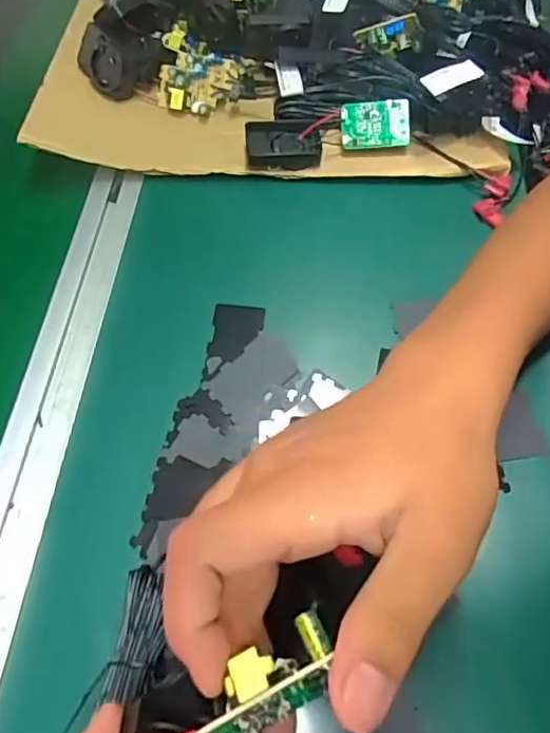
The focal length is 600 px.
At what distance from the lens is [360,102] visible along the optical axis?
0.431m

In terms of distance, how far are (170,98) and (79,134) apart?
8.3cm

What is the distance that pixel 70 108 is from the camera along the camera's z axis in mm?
454

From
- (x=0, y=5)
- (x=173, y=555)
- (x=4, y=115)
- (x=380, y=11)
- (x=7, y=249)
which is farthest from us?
(x=7, y=249)

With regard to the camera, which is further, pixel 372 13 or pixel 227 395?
pixel 372 13

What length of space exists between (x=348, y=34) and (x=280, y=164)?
0.134 m

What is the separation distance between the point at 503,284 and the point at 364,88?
231 millimetres

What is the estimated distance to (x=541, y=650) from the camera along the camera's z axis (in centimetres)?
33.6

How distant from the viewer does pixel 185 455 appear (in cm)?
36.2

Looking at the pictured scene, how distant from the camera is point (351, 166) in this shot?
0.444m

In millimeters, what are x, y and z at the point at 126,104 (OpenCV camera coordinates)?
(-126, -222, 473)

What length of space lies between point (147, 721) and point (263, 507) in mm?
79

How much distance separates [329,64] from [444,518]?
37.7 cm

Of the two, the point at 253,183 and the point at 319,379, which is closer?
the point at 319,379

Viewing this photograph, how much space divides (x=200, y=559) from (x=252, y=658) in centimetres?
3.7

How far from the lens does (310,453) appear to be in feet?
0.761

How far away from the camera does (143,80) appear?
47.6 cm

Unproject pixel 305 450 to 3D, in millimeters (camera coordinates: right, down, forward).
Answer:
(12, 29, 235)

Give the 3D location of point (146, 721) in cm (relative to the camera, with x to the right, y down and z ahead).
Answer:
(-4.2, 11.4, 22.5)

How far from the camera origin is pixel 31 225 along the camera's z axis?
1.046 metres

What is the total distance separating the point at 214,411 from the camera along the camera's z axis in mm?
372

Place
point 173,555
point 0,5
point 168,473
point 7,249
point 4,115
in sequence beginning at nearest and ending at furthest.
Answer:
point 173,555
point 168,473
point 0,5
point 4,115
point 7,249
